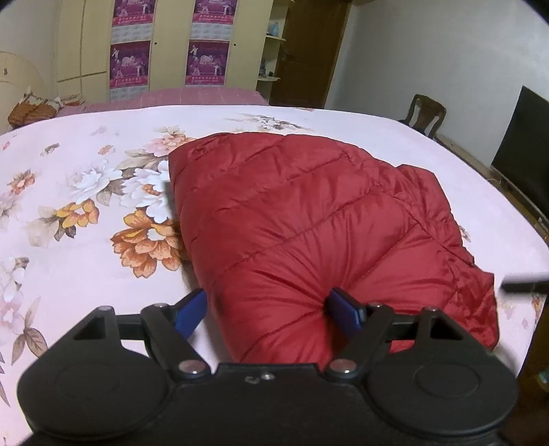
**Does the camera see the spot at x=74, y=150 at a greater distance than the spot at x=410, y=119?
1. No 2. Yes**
1

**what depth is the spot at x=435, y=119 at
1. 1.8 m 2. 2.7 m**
1

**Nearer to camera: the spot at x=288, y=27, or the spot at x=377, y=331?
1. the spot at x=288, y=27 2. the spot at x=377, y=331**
2

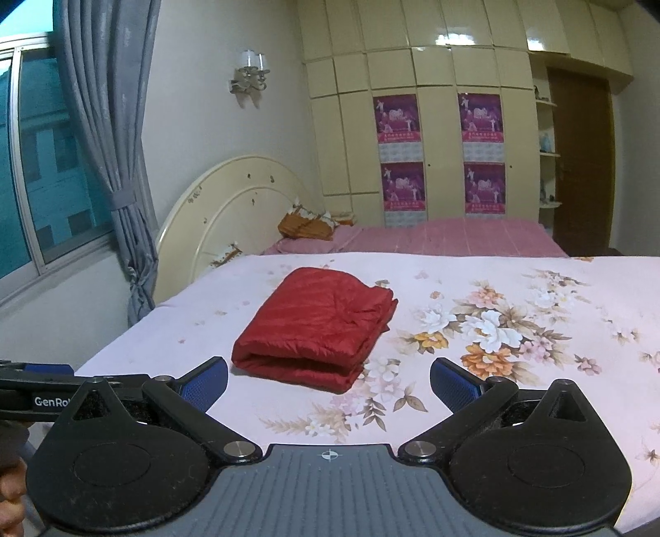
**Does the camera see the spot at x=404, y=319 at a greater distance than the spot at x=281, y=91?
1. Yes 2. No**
2

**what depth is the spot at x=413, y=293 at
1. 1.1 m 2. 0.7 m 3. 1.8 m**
2

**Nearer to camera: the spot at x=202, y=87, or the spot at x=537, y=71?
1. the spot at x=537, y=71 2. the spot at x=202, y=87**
2

